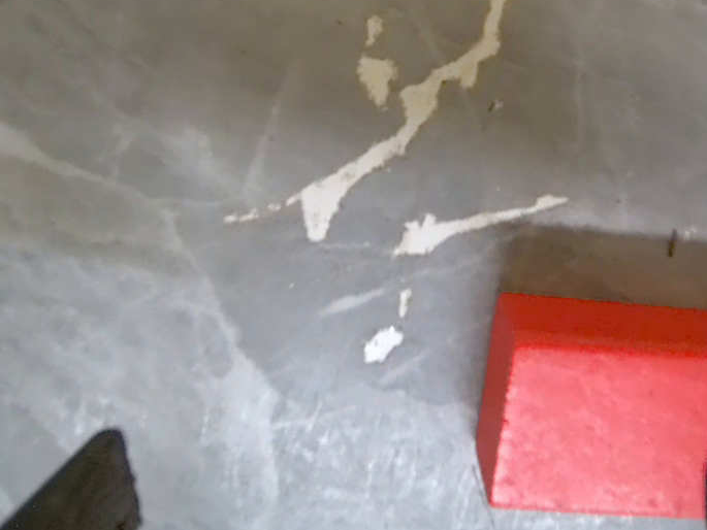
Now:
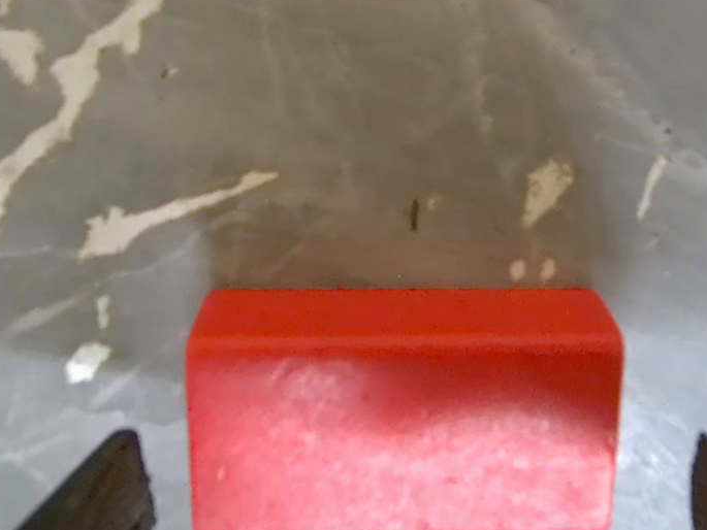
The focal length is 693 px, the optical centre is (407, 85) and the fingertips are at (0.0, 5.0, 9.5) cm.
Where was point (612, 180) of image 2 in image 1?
out of view
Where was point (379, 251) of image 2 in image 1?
[638, 271]
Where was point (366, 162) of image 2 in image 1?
[641, 195]
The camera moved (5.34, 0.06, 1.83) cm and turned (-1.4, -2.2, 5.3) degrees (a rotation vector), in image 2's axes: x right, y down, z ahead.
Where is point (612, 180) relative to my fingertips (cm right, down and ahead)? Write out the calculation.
Match in image 1: out of view, so can't triangulate
Depth by eye ≈ 10.5 cm
Right of the camera = (x − centre x) × depth / focal length = (612 − 407) × 10.5 / 693 = 3.1 cm
Down from the camera = (y − centre y) × depth / focal length = (180 − 85) × 10.5 / 693 = 1.4 cm
Offset = (right, down, depth) − fingertips = (3.1, 1.4, 10.5) − (0.0, 5.0, 9.5) = (3.1, -3.6, 1.0) cm
Would the fingertips close on that exact spot? no
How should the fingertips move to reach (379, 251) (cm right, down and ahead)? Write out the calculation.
Match in image 1: (638, 271)
Lens distortion: small
With the camera's turn undone = (638, 271) rotated by (1.4, 2.2, -5.3) degrees = (682, 232)
Parallax in x = 682 − 379 = 303 px
Pixels from centre = 682 − 407 = 275 px
Depth = (focal length × move right − pixels from centre × move ahead) / parallax = (693 × 5.34 − 275 × 1.83) / 303 = (3700.62 − 503.25) / 303 = 3197.37 / 303 = 10.6 cm
Right of the camera = (x − centre x) × depth / focal length = (379 − 407) × 10.6 / 693 = -0.4 cm
Down from the camera = (y − centre y) × depth / focal length = (251 − 85) × 10.6 / 693 = 2.5 cm
Offset = (right, down, depth) − fingertips = (-0.4, 2.5, 10.6) − (0.0, 5.0, 9.5) = (-0.4, -2.5, 1.1) cm
Would the fingertips close on that exact spot? no
